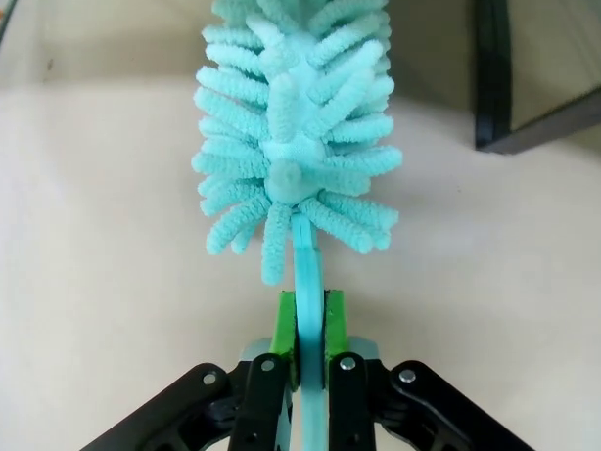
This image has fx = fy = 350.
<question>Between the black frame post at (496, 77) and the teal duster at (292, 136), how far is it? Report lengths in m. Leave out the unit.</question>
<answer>0.141</answer>
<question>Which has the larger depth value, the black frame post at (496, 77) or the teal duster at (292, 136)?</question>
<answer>black frame post</answer>
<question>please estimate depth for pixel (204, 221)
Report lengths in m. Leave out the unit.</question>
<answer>0.190</answer>
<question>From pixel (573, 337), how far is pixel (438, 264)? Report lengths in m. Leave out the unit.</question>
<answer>0.112</answer>
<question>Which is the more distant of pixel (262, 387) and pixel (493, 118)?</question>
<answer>pixel (493, 118)</answer>
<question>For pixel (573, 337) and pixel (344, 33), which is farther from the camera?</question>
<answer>pixel (573, 337)</answer>
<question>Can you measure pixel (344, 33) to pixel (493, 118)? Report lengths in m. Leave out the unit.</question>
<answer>0.116</answer>
